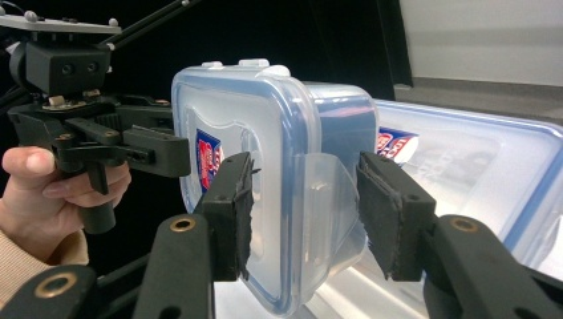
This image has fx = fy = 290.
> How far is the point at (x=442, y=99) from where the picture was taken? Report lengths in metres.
1.564
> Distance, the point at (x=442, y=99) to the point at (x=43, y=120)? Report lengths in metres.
1.753
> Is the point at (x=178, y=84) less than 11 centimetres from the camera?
No
